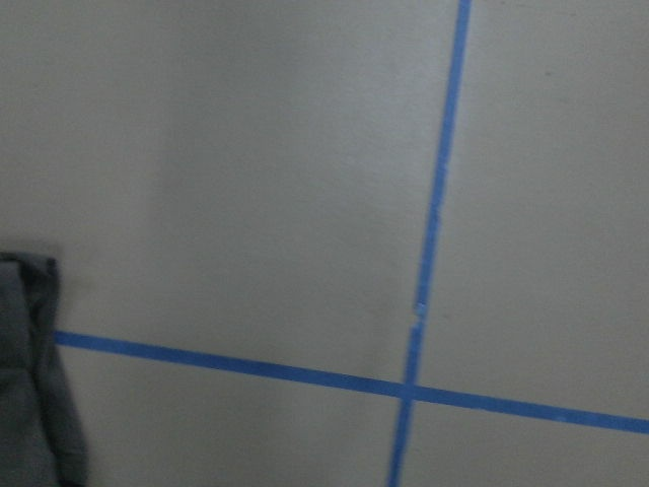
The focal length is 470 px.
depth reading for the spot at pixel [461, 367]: 33.8 centimetres.
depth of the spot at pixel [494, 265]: 35.3 centimetres.
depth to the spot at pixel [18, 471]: 31.2 centimetres.
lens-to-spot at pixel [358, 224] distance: 35.4 centimetres.
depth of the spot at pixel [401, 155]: 36.5 centimetres.
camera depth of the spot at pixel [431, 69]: 37.9 centimetres.
